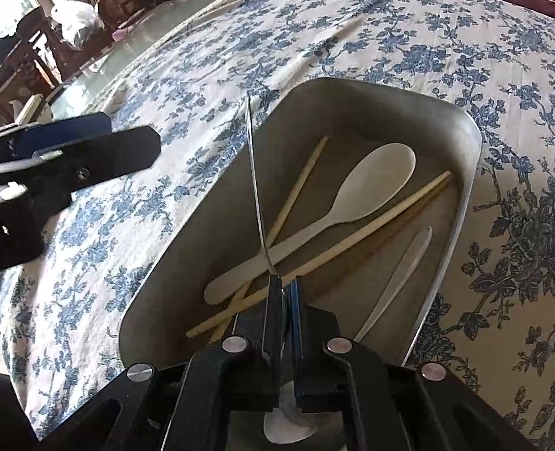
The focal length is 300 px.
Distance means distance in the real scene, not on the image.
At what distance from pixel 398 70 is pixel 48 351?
43.0 centimetres

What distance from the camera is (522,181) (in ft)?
0.526

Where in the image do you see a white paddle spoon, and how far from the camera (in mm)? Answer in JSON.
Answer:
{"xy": [375, 180], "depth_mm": 177}

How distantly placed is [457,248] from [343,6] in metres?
0.394

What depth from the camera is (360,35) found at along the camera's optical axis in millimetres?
297

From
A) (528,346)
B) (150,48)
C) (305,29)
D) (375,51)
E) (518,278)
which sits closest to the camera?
(528,346)

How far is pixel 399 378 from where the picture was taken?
0.069 meters

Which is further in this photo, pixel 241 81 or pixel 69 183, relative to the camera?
pixel 241 81

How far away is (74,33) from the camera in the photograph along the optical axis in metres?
1.158

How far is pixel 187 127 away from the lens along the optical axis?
28.9cm

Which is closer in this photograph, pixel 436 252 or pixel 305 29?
pixel 436 252

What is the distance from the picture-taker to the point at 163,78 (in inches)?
14.66

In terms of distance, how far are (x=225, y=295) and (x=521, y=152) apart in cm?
23.7

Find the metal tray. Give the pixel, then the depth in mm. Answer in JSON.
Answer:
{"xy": [458, 136], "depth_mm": 146}

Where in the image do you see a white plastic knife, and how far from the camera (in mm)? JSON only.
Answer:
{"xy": [404, 268], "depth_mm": 161}

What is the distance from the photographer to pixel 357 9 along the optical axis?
13.18 inches

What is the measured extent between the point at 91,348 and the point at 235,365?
19.2 cm

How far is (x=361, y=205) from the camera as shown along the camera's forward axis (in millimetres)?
178

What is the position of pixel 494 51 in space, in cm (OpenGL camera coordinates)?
(24.3, 19.2, -22.9)

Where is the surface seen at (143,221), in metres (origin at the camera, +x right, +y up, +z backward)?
(-0.114, 0.003, -0.241)
